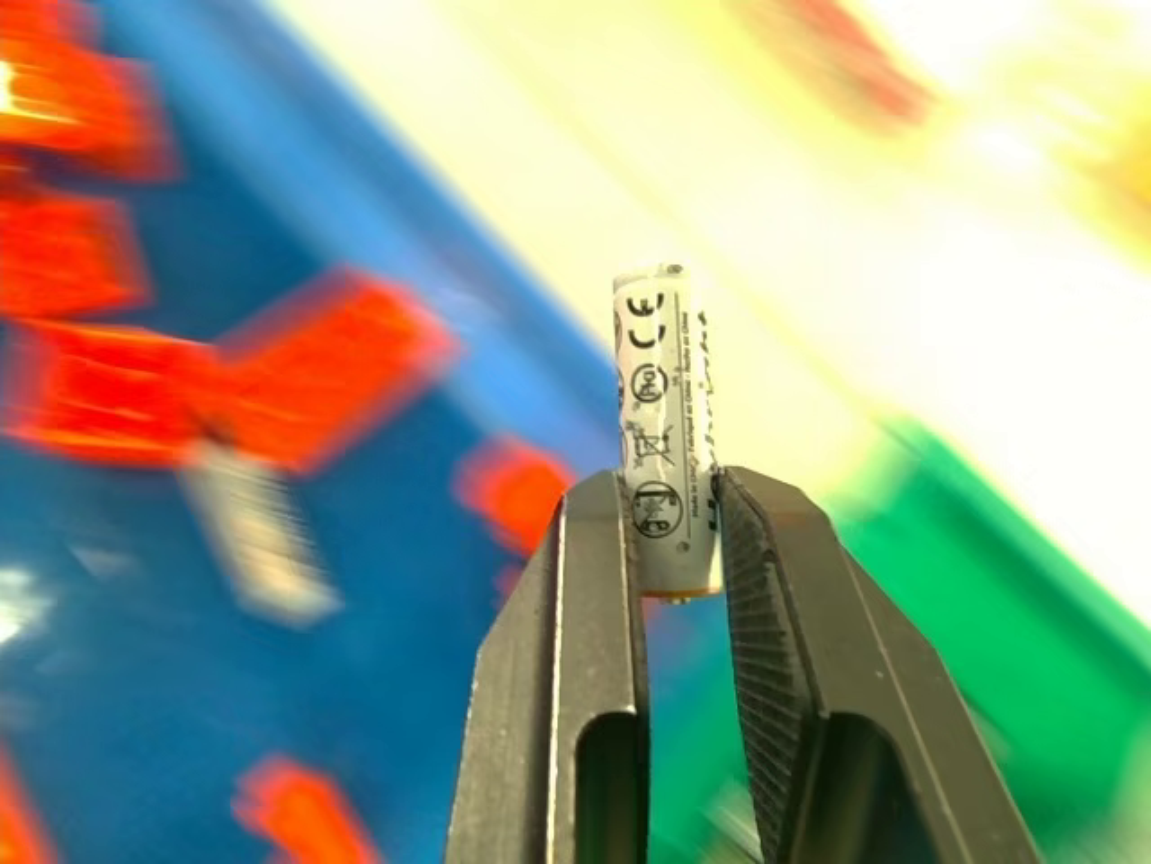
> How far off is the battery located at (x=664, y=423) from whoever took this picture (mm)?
100 mm
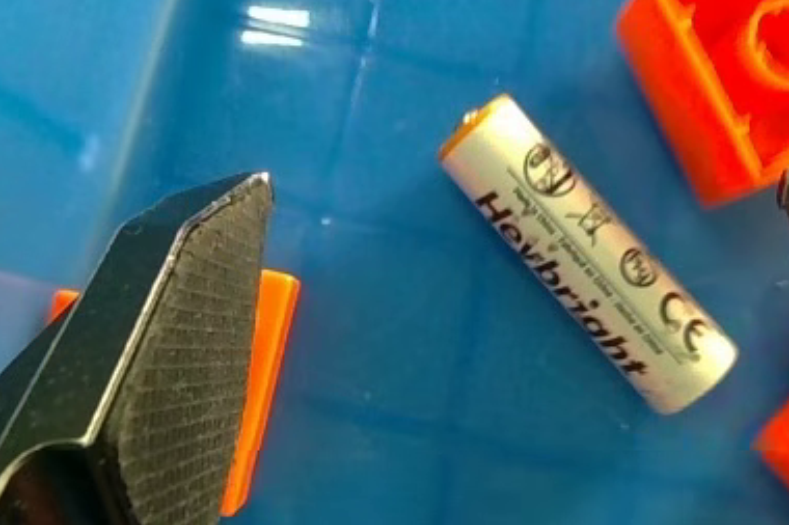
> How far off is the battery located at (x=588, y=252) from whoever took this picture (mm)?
123 mm
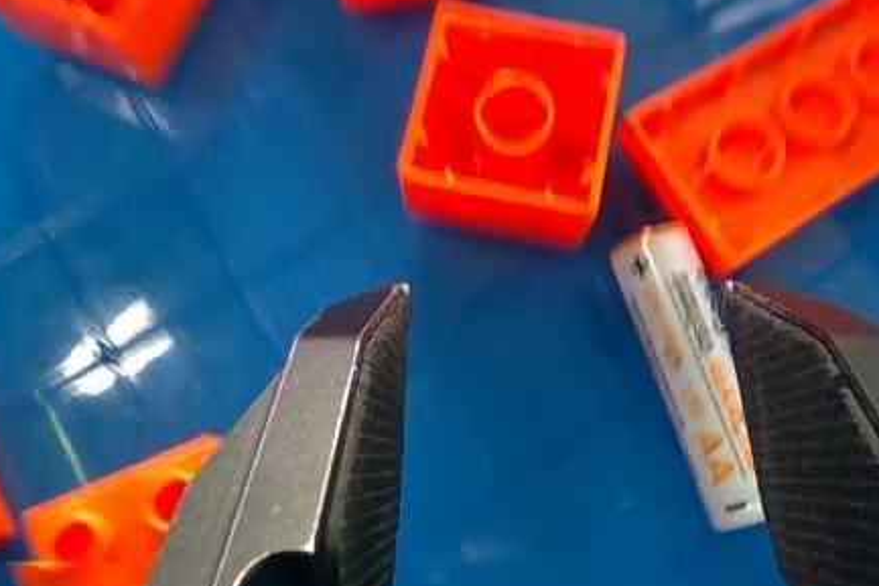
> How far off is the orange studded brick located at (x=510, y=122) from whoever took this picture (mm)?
143 mm
